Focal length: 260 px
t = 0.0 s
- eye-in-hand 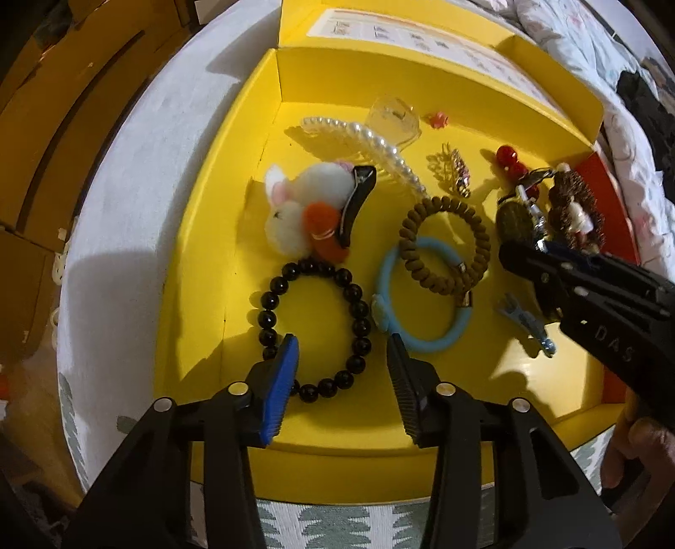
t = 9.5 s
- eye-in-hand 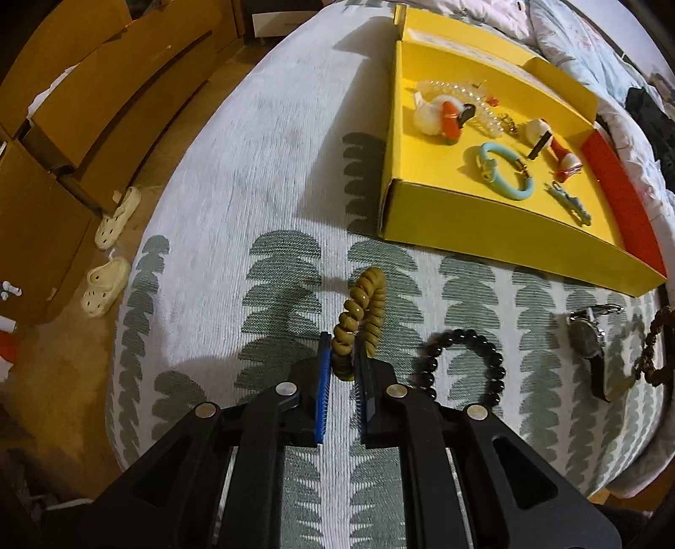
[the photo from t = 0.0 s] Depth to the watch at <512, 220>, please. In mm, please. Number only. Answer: 132
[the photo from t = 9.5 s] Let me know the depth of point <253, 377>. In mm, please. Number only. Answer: 129
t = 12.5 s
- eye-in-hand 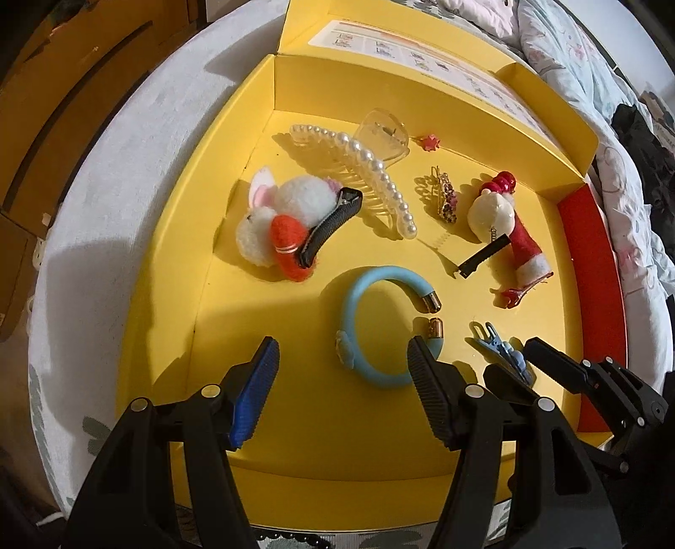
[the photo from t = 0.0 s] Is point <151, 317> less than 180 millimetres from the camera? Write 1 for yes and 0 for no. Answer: 1
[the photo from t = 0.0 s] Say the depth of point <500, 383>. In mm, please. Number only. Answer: 127
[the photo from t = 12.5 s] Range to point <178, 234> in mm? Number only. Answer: 92
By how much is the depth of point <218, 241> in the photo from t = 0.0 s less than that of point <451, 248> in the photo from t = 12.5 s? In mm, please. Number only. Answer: 41
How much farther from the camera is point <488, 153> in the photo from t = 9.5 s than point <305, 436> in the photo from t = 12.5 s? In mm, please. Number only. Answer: 81
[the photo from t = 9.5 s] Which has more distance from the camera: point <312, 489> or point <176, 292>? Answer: point <176, 292>
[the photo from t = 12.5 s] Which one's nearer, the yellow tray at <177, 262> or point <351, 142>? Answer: yellow tray at <177, 262>
